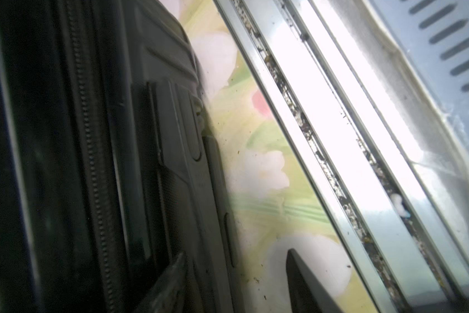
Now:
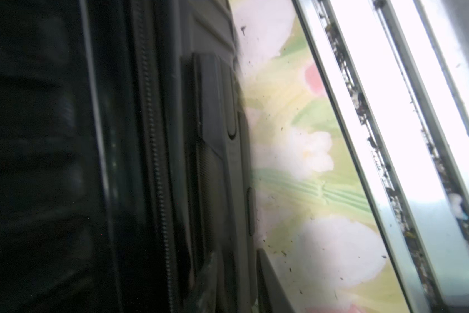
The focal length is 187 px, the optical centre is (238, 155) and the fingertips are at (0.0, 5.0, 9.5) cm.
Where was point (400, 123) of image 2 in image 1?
[338, 135]
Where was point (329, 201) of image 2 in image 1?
[291, 217]
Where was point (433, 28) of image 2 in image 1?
[347, 54]
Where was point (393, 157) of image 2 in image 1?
[338, 167]
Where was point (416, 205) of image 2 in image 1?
[365, 210]
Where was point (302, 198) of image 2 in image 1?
[266, 218]
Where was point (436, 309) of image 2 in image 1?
out of view
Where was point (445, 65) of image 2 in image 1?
[362, 83]
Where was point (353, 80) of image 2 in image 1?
[294, 101]
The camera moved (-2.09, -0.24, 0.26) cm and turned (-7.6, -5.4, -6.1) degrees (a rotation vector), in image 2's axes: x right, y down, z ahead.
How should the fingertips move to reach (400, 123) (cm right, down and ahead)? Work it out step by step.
Match in image 1: (338, 135)
Lens distortion: small
With the camera's turn undone = (338, 135) rotated by (7.6, 5.4, 6.1) degrees = (367, 120)
Parallax in x = 367 − 400 = -33 px
Pixels from centre = 367 − 238 = 129 px
Depth = (focal length × move right − pixels from centre × move ahead) ÷ parallax = (187 × (-2.09) − 129 × 0.26) ÷ (-33) = (-390.83 − 33.54) ÷ (-33) = -424.37 ÷ (-33) = 12.9 cm
Right of the camera = (x − centre x) × depth ÷ focal length = (400 − 238) × 12.9 ÷ 187 = 11.2 cm
Down from the camera = (y − centre y) × depth ÷ focal length = (123 − 155) × 12.9 ÷ 187 = -2.2 cm
From the fingertips = (right, down, depth) − fingertips = (11.2, -2.2, 12.9) − (0.0, 5.0, 9.5) = (11.2, -7.2, 3.4) cm
Is that point where the fingertips would close? no
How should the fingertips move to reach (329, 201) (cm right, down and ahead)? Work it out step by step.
Match in image 1: (291, 217)
Lens distortion: small
With the camera's turn undone = (291, 217) rotated by (7.6, 5.4, 6.1) degrees = (303, 198)
Parallax in x = 303 − 329 = -26 px
Pixels from centre = 303 − 238 = 65 px
Depth = (focal length × move right − pixels from centre × move ahead) ÷ parallax = (187 × (-2.09) − 65 × 0.26) ÷ (-26) = (-390.83 − 16.9) ÷ (-26) = -407.73 ÷ (-26) = 15.7 cm
Right of the camera ≈ 7.7 cm
Down from the camera ≈ 3.6 cm
From the fingertips = (right, down, depth) − fingertips = (7.7, 3.6, 15.7) − (0.0, 5.0, 9.5) = (7.7, -1.4, 6.2) cm
Is that point where the fingertips would close? no
